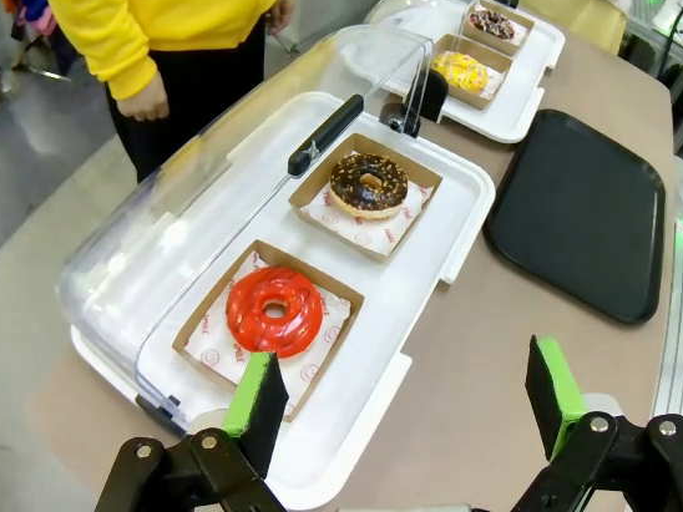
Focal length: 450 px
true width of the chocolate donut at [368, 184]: 0.09m
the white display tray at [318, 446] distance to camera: 0.37m
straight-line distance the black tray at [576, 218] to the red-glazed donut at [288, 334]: 0.42m
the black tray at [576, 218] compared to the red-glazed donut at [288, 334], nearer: the red-glazed donut
